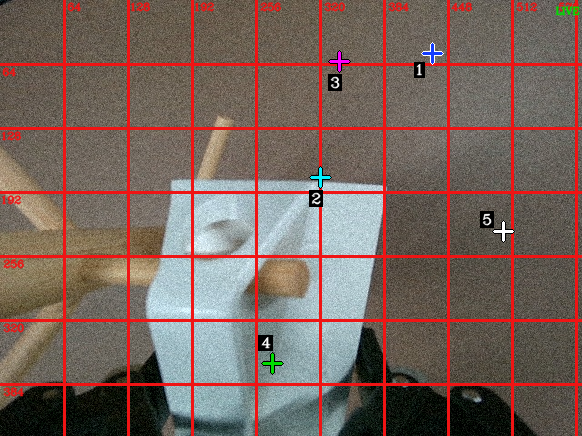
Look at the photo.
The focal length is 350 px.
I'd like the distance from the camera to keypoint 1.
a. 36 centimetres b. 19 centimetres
a

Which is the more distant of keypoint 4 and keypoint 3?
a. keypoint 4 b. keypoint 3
b

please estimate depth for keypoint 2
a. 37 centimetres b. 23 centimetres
a

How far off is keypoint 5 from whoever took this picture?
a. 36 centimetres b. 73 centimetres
a

